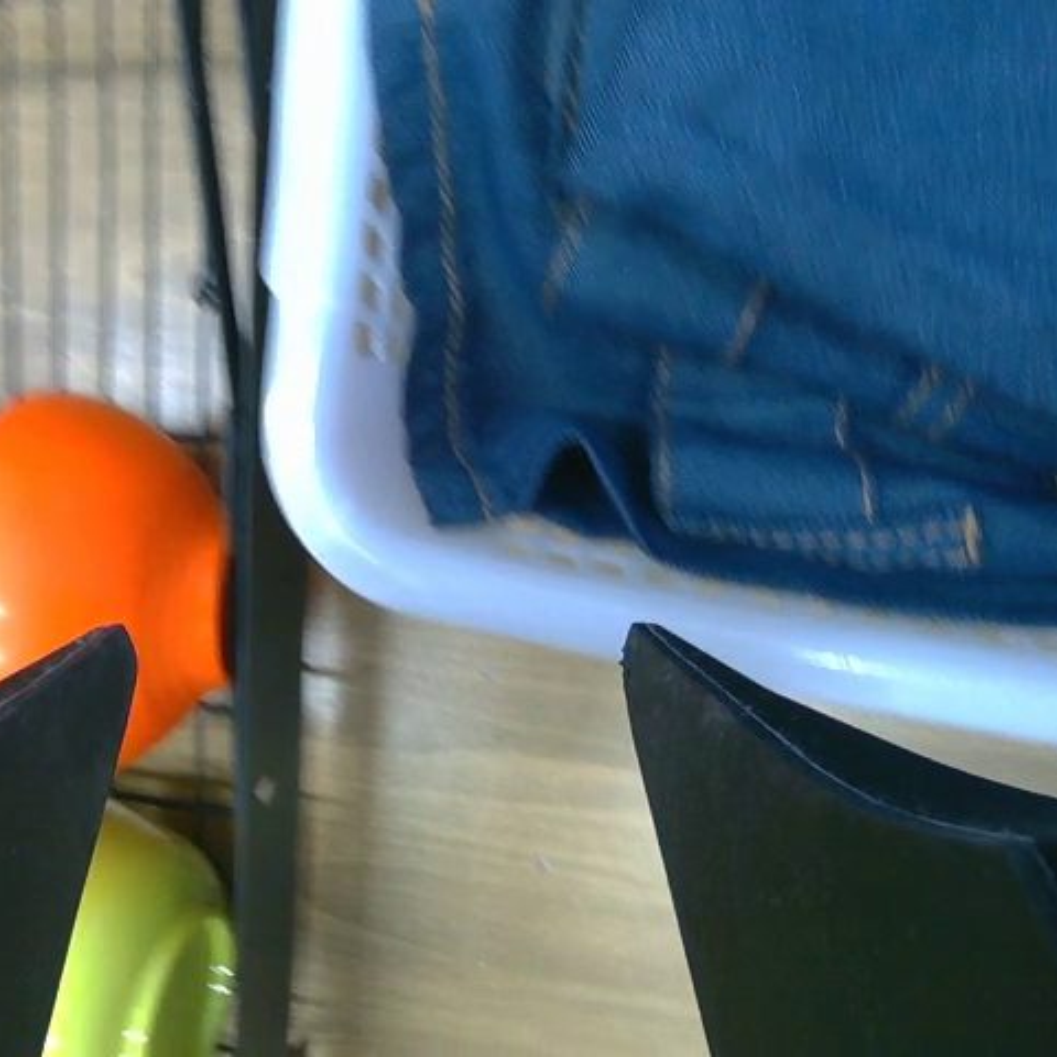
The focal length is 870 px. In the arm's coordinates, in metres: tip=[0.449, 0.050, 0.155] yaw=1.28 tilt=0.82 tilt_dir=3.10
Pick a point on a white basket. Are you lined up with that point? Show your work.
White basket: pixel (531, 582)
Spot straight below the gripper: (418, 616)
Offset right in the image: about 0.024 m
Offset up in the image: about 0.007 m
Image right, in the arm's axes = (cos(yaw), sin(yaw)) = (cos(1.28), sin(1.28)) = (0.287, 0.958)
Image up, in the arm's axes = (-sin(yaw), cos(yaw)) = (-0.958, 0.287)
Move = offset right * image right + offset up * image up = 0.024 * (0.287, 0.958) + 0.007 * (-0.958, 0.287) = (0.000, 0.025) m
Target = tip + move = (0.449, 0.050) + (0.000, 0.025) = (0.449, 0.075) m
Distance to move = sqrt(0.000^2 + 0.025^2) = 0.025 m
Lined up (within 0.02 m)? 0.025 >= 0.02, so no
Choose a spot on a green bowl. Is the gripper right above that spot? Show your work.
Green bowl: pixel (146, 978)
Spot straight below the gripper: (418, 616)
Offset right in the image: about -0.086 m
Offset up in the image: about -0.109 m
Image right, in the arm's axes = (cos(yaw), sin(yaw)) = (cos(1.28), sin(1.28)) = (0.287, 0.958)
Image up, in the arm's axes = (-sin(yaw), cos(yaw)) = (-0.958, 0.287)
Move = offset right * image right + offset up * image up = -0.086 * (0.287, 0.958) + (-0.109) * (-0.958, 0.287) = (0.080, -0.114) m
Target = tip + move = (0.449, 0.050) + (0.080, -0.114) = (0.529, -0.064) m
Distance to move = sqrt(0.080^2 + (-0.114)^2) = 0.139 m
Lined up (within 0.02 m)? 0.139 >= 0.02, so no
